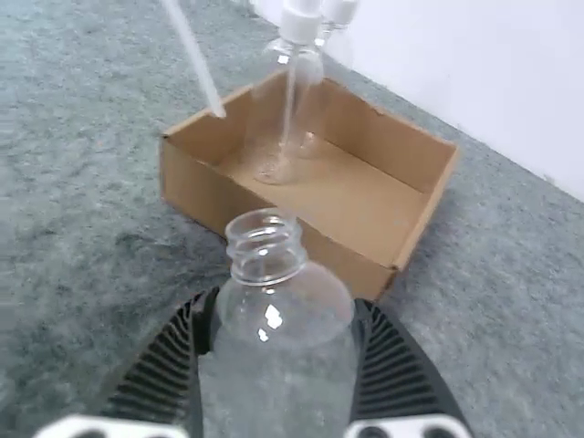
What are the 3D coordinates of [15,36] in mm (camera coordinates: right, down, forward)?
(-256, -164, 366)

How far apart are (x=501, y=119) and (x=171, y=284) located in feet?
1.199

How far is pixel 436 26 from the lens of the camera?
422 millimetres

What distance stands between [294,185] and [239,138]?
0.195 ft

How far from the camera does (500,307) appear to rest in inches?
11.54

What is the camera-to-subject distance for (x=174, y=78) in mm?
382

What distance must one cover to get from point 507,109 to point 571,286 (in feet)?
0.615

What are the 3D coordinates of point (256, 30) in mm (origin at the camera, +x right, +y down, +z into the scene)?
(-53, -230, 500)

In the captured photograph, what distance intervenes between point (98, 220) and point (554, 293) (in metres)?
0.330

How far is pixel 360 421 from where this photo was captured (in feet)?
0.266

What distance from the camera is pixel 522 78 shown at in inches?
15.65

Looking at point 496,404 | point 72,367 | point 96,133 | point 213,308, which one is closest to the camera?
point 213,308

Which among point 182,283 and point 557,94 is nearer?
point 182,283

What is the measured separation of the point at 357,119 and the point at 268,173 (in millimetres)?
90

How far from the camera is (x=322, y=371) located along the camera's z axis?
4.33 inches

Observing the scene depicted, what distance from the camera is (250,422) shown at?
11.4cm

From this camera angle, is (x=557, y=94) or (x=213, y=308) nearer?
(x=213, y=308)

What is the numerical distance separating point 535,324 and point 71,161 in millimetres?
341

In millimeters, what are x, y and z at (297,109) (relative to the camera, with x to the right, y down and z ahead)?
(-3, -81, 300)

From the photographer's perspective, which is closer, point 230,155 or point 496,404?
point 496,404

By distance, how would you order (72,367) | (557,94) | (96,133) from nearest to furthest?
(72,367) < (96,133) < (557,94)

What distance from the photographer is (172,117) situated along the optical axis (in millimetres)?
342

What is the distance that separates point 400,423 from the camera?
81 millimetres
